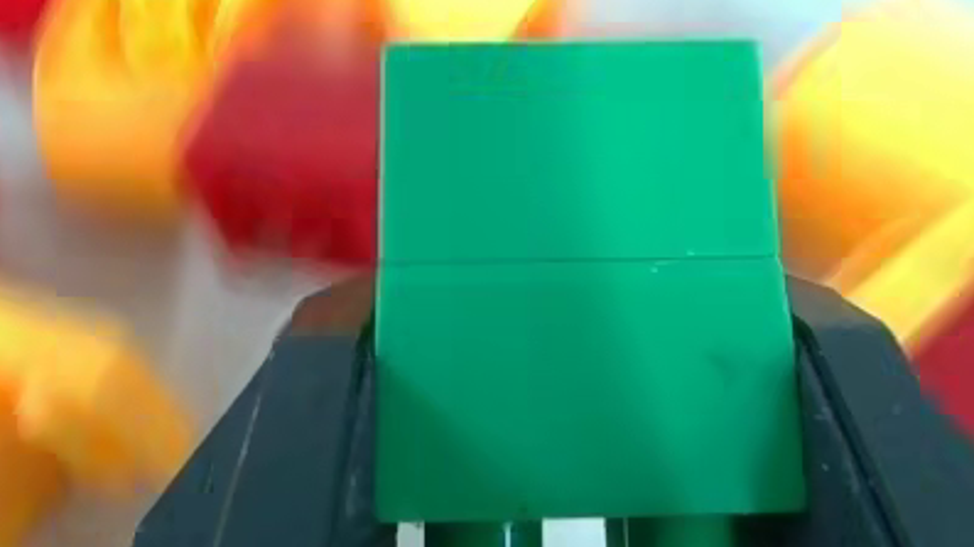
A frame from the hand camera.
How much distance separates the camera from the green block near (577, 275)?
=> About 0.078 meters.
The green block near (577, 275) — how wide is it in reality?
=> I'd estimate 0.033 meters.
